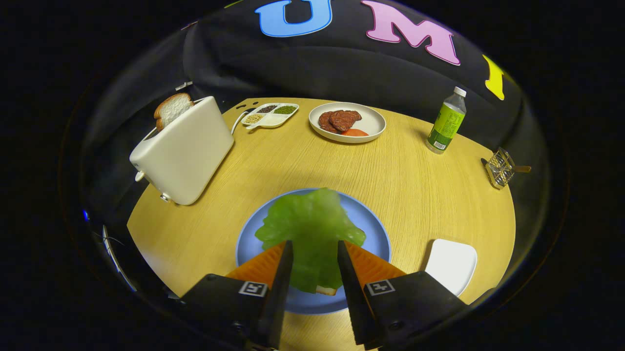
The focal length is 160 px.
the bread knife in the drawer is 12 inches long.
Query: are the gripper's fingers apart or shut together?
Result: open, with a gap between them
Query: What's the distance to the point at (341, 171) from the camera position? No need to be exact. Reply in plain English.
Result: It's roughly 30 centimetres from the lens.
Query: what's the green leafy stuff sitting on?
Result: it's on the blue plate.
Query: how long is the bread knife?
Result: 12 inches
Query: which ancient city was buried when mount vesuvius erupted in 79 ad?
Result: pompeii
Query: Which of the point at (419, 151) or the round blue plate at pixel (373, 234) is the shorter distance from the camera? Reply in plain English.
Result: Closer: the round blue plate at pixel (373, 234)
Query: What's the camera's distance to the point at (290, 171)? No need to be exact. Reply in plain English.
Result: Looks like 30 centimetres.
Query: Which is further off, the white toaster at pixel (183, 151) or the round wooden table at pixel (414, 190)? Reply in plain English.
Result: The round wooden table is further.
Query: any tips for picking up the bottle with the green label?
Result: grip it gently around the middle and keep it upright so it doesn't tip over.
